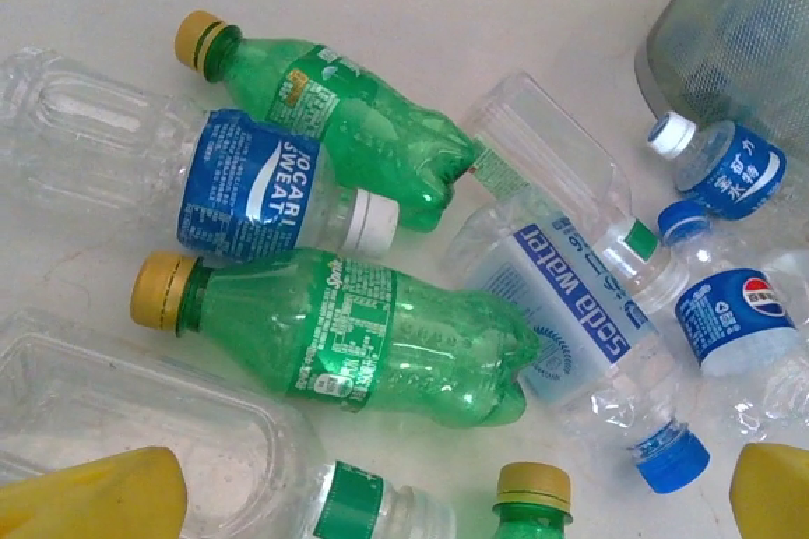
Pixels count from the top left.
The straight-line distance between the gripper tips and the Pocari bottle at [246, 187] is 16.2 cm.
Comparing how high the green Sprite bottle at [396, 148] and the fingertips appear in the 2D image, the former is higher.
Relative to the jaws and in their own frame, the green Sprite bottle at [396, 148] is 2.8 cm to the left, 1.0 cm up and 19.5 cm forward.
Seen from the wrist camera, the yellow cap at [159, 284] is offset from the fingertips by 10.7 cm to the left.
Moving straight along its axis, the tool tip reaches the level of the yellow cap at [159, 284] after 10.7 cm.
